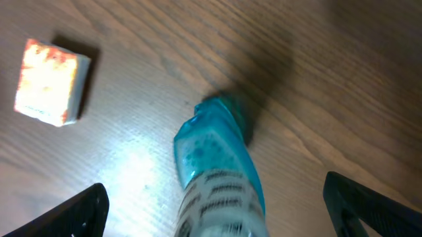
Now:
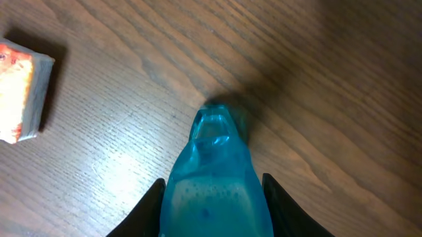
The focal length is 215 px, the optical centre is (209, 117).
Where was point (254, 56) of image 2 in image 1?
[252, 51]
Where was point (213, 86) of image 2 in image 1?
[218, 77]
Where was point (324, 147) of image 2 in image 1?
[314, 125]
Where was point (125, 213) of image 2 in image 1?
[147, 187]
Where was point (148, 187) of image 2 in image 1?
[165, 164]
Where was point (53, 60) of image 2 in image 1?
[90, 59]
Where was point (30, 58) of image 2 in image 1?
[75, 57]
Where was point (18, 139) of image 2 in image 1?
[64, 123]
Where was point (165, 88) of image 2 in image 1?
[180, 80]
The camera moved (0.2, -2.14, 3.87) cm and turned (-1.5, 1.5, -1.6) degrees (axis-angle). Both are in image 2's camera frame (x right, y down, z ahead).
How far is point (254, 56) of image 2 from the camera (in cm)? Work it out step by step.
In image 1: (252, 51)
Lens distortion: small
Without the rotation = (252, 51) rotated by (1.5, -1.5, 1.6) degrees = (248, 46)
Shift in y = 46 - 56 = -10 px
Pixels from centre = 46 - 117 = -71 px
Depth = (focal length * move down - pixels from centre * move ahead) / shift = (215 * (-2.14) - (-71) * 3.87) / (-10) = (-460.1 - (-274.77)) / (-10) = -185.33 / (-10) = 18.5 cm
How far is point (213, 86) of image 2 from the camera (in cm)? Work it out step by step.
In image 1: (218, 77)
Lens distortion: small
Without the rotation = (218, 77) rotated by (1.5, -1.5, 1.6) degrees = (214, 71)
Shift in y = 71 - 86 = -15 px
Pixels from centre = 71 - 117 = -46 px
Depth = (focal length * move down - pixels from centre * move ahead) / shift = (215 * (-2.14) - (-46) * 3.87) / (-15) = (-460.1 - (-178.02)) / (-15) = -282.08 / (-15) = 18.8 cm
